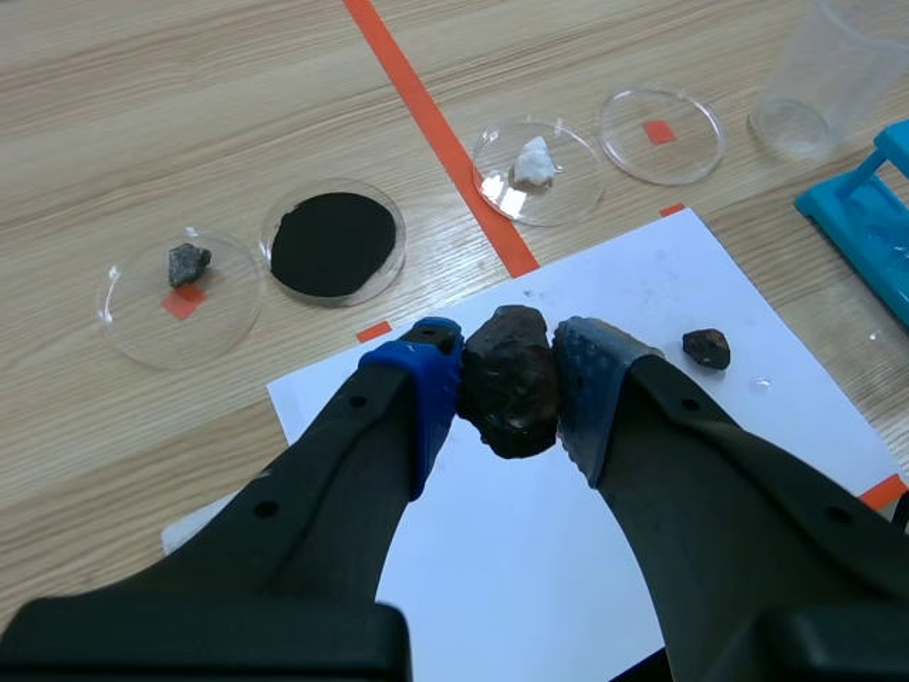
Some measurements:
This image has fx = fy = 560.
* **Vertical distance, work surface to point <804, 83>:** 1.9 in
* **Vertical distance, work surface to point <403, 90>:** 0.0 in
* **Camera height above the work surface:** 11.3 in
